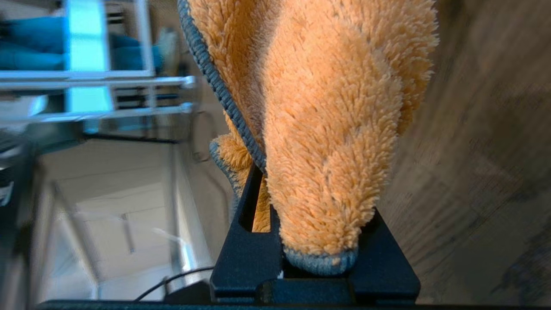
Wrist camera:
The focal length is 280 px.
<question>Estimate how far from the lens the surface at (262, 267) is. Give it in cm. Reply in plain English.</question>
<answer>It's 7.0 centimetres away.</answer>
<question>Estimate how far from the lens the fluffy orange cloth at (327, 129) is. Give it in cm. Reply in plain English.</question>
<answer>It's 6.6 centimetres away.</answer>
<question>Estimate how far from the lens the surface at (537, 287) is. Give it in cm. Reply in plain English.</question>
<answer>It's 17.8 centimetres away.</answer>
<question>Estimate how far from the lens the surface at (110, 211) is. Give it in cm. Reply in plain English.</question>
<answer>It's 198.5 centimetres away.</answer>
